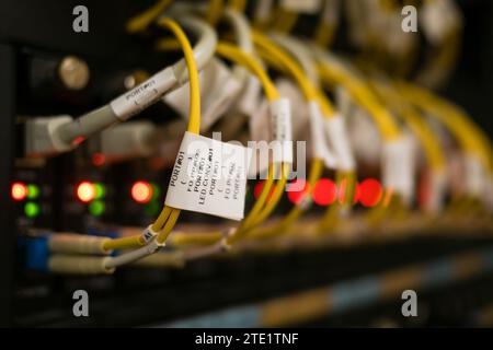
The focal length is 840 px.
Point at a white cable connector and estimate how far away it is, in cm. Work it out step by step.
Position in the image: (79, 265)
Edges: (48, 263), (114, 268)
Size in pixels = sqrt((114 - 48)^2 + (268 - 263)^2) = 66 px
Real size ≈ 2.7 cm
Distance = focal length * real size / size in pixels = 840 * 2.7 / 66 = 34.4 cm
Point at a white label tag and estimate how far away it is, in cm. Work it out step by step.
Position in the image: (209, 177)
Edges: (183, 138), (240, 219)
Size in pixels = sqrt((240 - 183)^2 + (219 - 138)^2) = 99 px
Real size ≈ 3.6 cm
Distance = focal length * real size / size in pixels = 840 * 3.6 / 99 = 30.5 cm
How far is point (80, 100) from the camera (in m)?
0.364
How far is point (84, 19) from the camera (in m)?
0.353
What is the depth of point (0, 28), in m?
0.329
